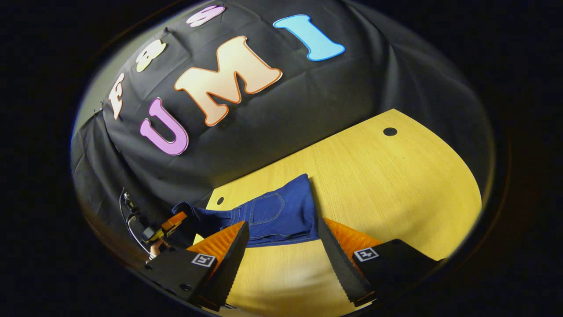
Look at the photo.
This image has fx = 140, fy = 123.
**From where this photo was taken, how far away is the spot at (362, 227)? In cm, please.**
approximately 25.9 cm

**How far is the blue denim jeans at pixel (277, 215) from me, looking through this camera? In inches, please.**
approximately 15.6 in

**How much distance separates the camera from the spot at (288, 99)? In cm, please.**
approximately 47.5 cm

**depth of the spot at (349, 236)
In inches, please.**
approximately 3.9 in

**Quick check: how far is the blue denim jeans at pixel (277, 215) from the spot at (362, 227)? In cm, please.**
approximately 24.4 cm

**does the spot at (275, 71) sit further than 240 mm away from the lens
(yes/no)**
yes

